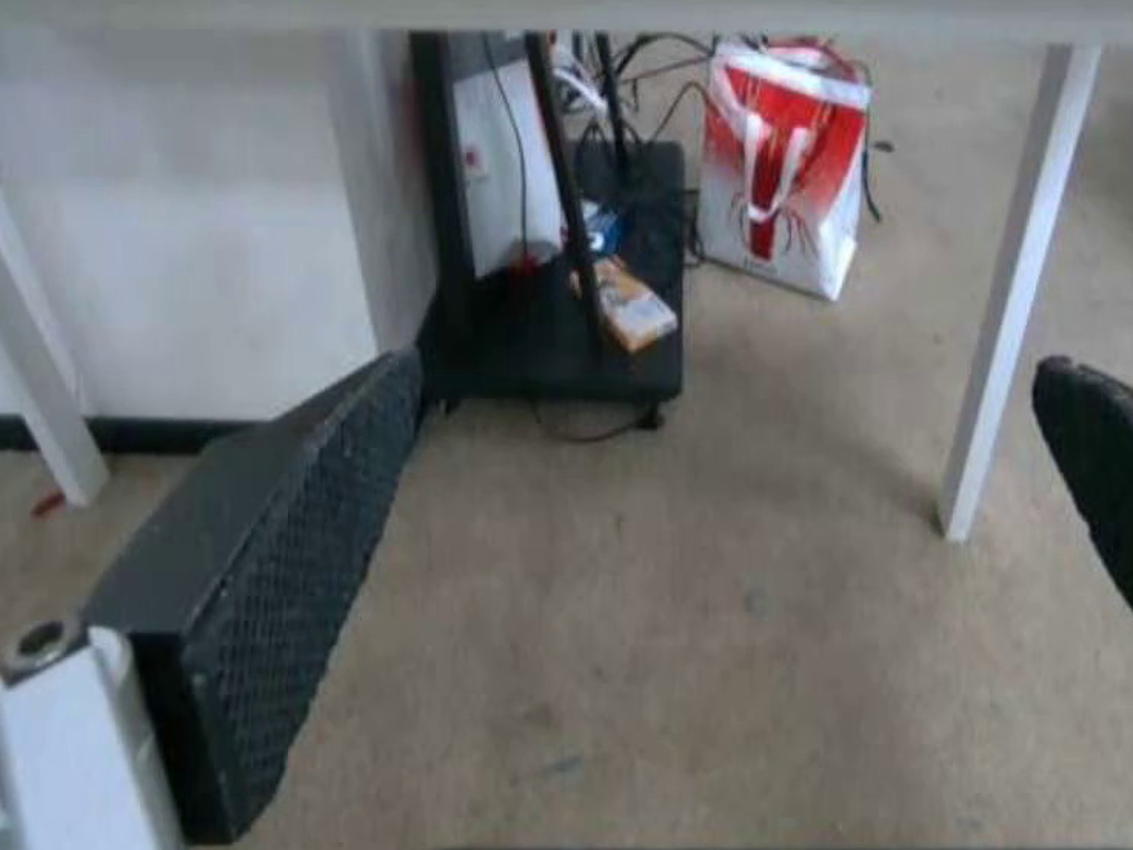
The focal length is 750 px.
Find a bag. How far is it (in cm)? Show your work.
Location: (788, 103)
Opposite edges: (702, 161), (860, 175)
Size in pixels = √((860 - 702)² + (175 - 161)²) = 159 px
True size ≈ 28.1 cm
Distance from the camera = focal length · true size / size in pixels = 750 · 28.1 / 159 = 132.5 cm
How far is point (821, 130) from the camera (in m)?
1.25
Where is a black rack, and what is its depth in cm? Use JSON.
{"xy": [505, 334], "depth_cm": 115.7}
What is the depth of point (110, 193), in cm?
90.5
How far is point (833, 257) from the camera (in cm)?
134.8
